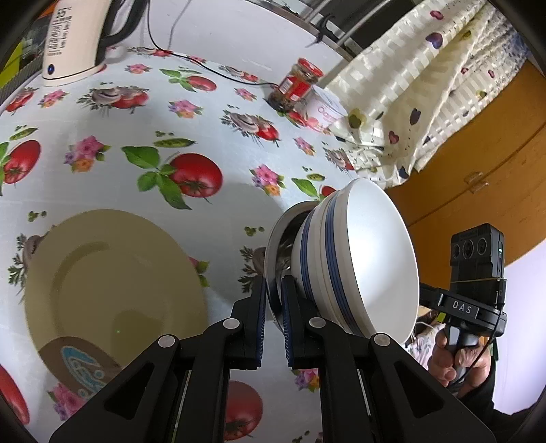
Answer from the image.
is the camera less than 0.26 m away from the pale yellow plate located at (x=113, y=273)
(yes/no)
Yes
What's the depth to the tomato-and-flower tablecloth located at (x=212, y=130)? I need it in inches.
It's 10.9 in away.
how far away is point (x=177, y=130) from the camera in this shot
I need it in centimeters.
Roughly 24.1 cm.
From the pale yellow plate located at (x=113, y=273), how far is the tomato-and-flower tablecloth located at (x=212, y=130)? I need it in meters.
The distance is about 0.240 m.
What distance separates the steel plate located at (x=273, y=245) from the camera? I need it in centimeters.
It's 13.2 cm away.
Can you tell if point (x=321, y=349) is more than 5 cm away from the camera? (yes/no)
Yes
